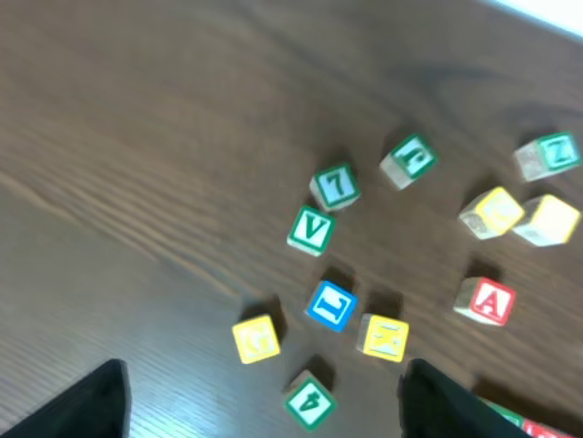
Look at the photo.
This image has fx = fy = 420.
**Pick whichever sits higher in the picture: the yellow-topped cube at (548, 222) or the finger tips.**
In the picture, the yellow-topped cube at (548, 222) appears higher than the finger tips.

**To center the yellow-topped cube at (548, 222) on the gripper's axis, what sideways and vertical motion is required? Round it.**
In the tool frame, pointing the fingers straight at the yellow-topped cube at (548, 222) calls for a shift of 23cm to the right and 7cm down.

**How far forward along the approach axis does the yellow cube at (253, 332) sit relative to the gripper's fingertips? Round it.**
Along where the gripper points, the separation between its tips and the yellow cube at (253, 332) is 19cm.

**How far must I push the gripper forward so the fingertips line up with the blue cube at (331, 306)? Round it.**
Looking down the gripper's axis, the fingertips are behind the blue cube at (331, 306) by 20cm.

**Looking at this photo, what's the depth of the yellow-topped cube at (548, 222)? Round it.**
The yellow-topped cube at (548, 222) has a depth from the camera of 33cm.

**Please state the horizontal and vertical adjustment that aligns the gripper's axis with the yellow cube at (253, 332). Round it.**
Aligning the claw with the yellow cube at (253, 332) in the gripper's frame takes 1cm to the left and 14cm down.

